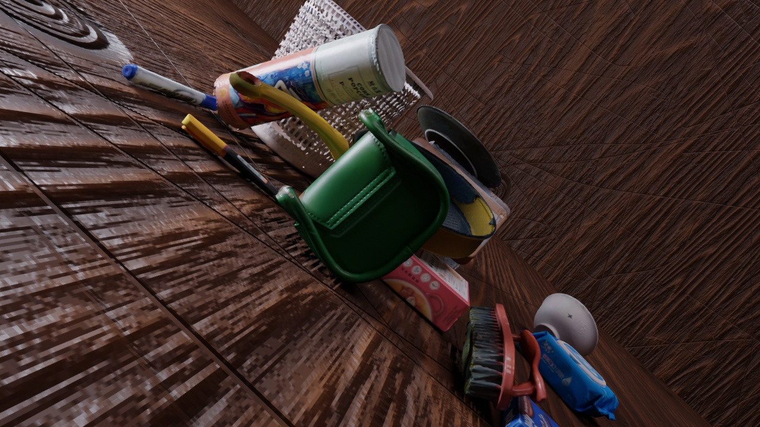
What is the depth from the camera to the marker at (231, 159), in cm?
52.4
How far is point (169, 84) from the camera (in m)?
0.568
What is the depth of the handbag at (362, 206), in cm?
48.5
